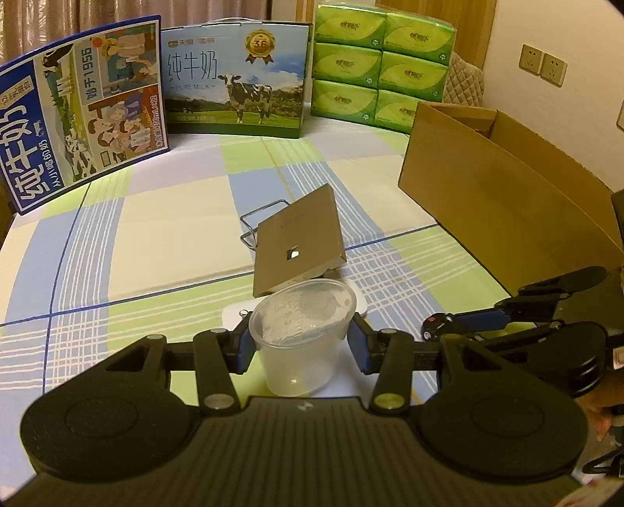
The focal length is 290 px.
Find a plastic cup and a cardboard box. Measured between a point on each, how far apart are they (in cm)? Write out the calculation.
Plastic cup: pixel (297, 328), depth ≈ 14.5 cm
Cardboard box: pixel (521, 204), depth ≈ 21.9 cm
Offset across the image ≈ 22.5 cm
Depth offset = 21.9 − 14.5 = 7.4 cm
Straight-line distance = √(offset across the image² + depth offset²) = √(22.5² + 7.4²) = 23.7 cm
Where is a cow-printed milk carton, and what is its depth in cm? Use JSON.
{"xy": [230, 76], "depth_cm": 39.2}
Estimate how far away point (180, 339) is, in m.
0.203
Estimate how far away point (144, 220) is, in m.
0.297
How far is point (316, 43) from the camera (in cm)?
45.1
